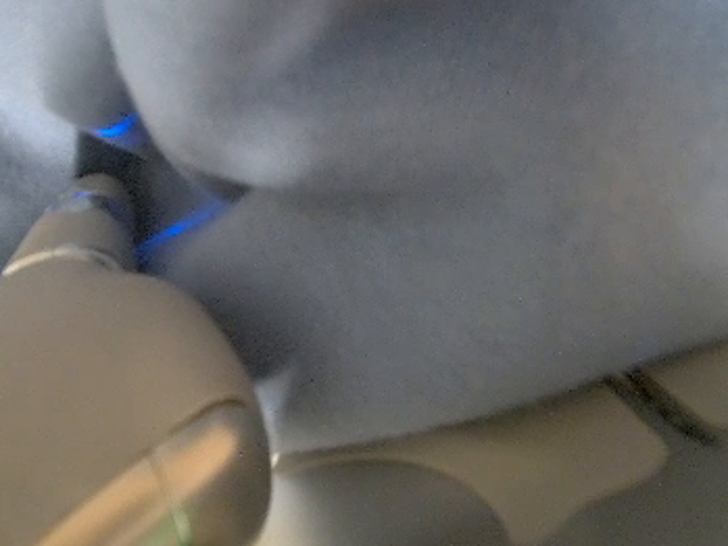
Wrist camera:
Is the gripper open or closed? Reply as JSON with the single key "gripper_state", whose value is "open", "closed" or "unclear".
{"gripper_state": "unclear"}
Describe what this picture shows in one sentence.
A blurry close-up shows soft, folded grey material with bright blue streaks near its folds, alongside smooth beige-brown robot-like parts at the left and bottom.
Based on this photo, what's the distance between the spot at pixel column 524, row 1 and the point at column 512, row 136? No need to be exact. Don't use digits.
Fifteen millimetres.
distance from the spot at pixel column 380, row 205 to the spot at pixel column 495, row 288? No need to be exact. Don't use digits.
Eighteen millimetres.
